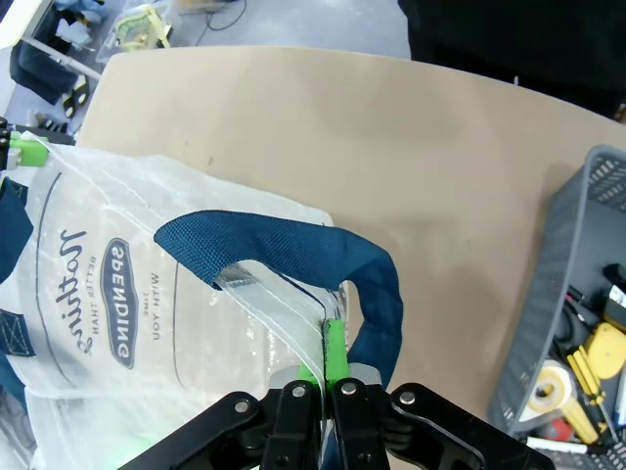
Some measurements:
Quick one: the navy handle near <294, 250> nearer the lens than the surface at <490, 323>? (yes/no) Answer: yes
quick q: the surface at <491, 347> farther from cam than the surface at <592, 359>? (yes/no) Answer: yes
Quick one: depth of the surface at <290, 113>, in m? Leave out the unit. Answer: 0.417
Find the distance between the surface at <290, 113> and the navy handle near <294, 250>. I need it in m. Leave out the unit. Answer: 0.320
